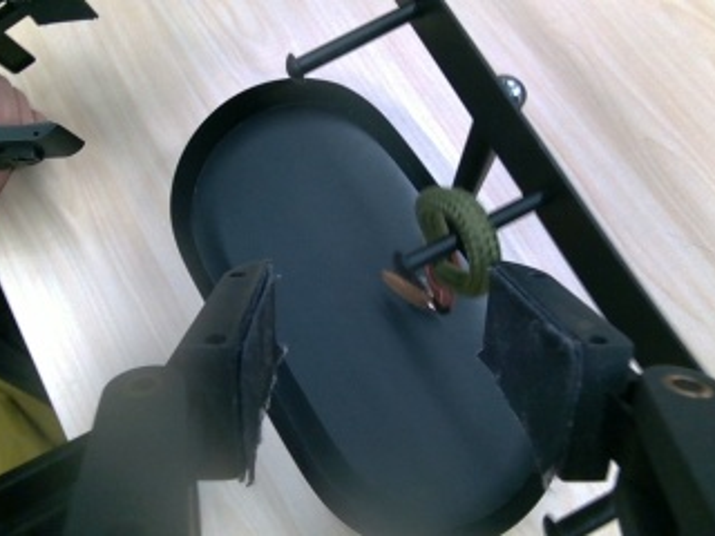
the spot at pixel [626, 168] observed depth: 31 cm
closest between the spot at pixel [119, 336] and the spot at pixel [213, 322]: The spot at pixel [213, 322]
lens-to-spot at pixel [168, 177] distance: 33 cm
the spot at pixel [515, 278] depth from viewpoint: 9 cm
camera depth of the spot at pixel [644, 27]: 32 cm
